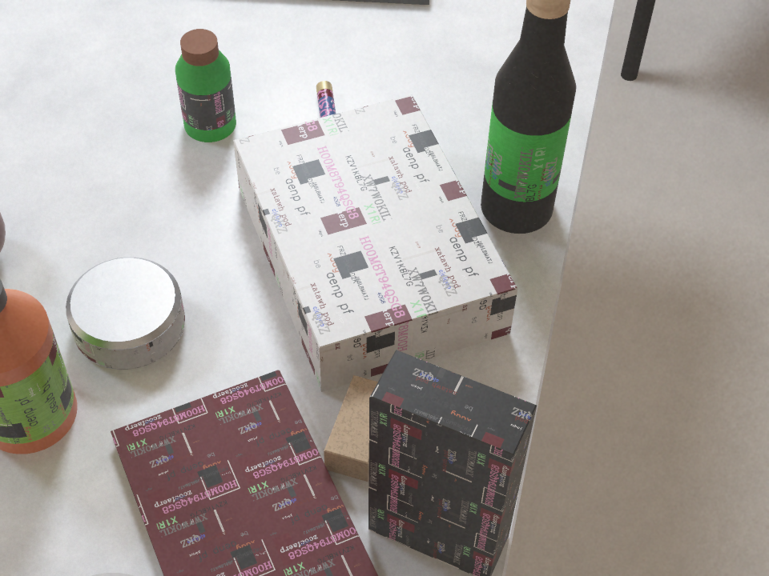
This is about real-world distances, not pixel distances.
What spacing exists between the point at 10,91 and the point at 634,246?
107.7cm

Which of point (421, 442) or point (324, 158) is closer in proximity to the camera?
point (421, 442)

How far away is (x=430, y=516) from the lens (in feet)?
2.625

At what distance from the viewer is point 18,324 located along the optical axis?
80.8 cm

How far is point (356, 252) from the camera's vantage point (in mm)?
927

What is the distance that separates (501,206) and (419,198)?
0.076 m

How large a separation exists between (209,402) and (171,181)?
0.229 metres

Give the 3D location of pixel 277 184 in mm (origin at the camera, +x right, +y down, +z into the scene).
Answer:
(-83, -80, 966)

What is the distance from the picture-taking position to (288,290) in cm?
93.6

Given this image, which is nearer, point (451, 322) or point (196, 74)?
point (451, 322)

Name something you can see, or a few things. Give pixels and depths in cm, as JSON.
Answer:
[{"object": "bottle", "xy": [205, 87], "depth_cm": 102.0}]

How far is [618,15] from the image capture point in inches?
87.30

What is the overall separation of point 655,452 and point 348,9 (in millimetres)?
814

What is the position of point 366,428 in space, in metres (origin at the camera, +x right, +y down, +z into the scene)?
(-0.013, 0.098, 0.874)

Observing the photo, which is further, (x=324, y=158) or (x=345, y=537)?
(x=324, y=158)

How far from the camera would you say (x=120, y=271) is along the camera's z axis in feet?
3.097

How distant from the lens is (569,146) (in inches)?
42.32

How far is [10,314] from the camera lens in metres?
0.805
